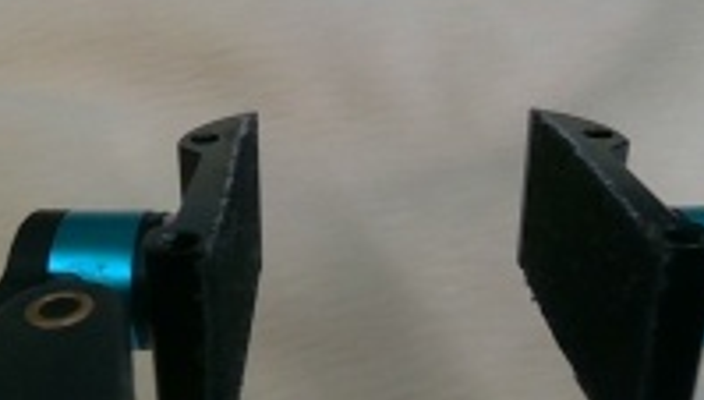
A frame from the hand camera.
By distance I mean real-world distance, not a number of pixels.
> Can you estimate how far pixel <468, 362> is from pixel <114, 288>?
10.5 centimeters
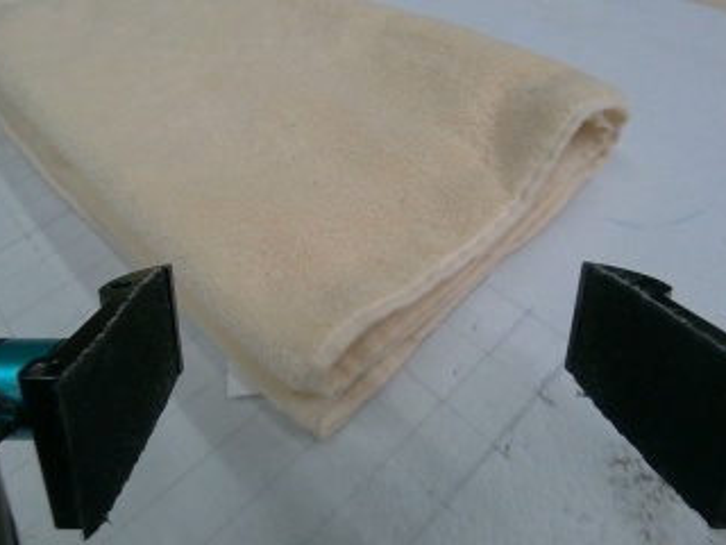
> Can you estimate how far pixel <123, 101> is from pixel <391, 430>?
19.2 centimeters
